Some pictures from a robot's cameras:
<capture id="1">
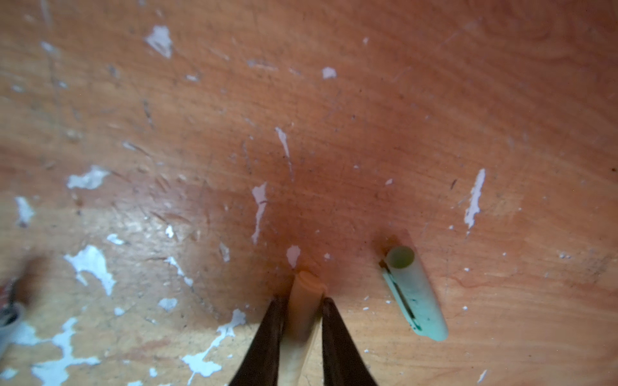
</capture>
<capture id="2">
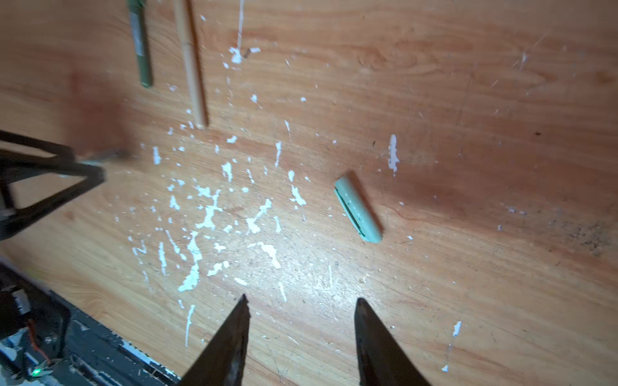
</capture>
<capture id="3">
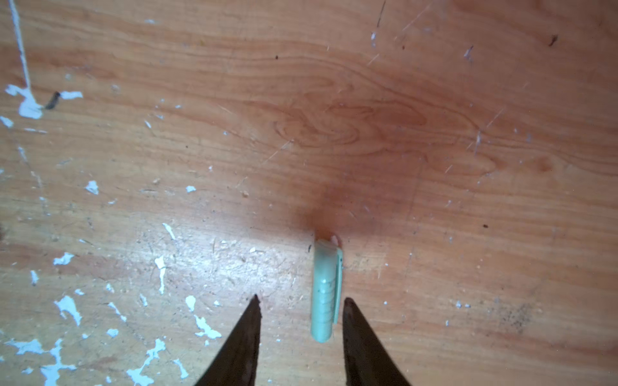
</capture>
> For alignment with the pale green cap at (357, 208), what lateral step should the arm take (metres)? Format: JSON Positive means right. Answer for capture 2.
{"right_m": 0.048}
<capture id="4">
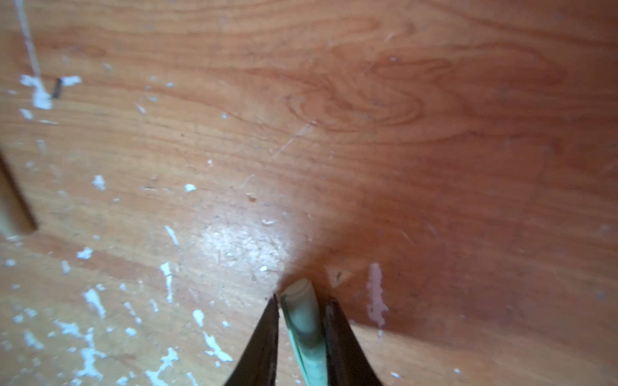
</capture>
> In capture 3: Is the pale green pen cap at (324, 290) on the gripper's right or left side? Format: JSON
{"value": "right"}
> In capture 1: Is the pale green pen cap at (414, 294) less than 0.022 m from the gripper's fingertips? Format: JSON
{"value": false}
